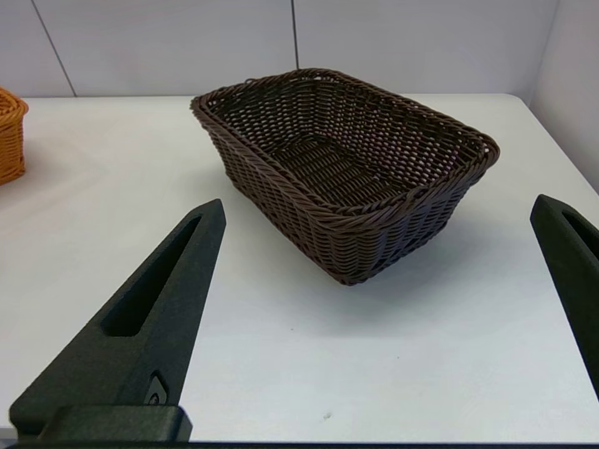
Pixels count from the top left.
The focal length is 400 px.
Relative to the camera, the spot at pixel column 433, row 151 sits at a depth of 40.4 centimeters.
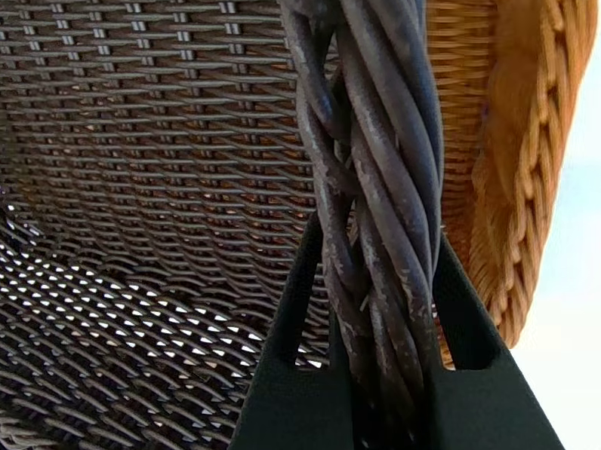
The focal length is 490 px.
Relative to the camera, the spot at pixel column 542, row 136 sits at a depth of 16.1 centimeters.
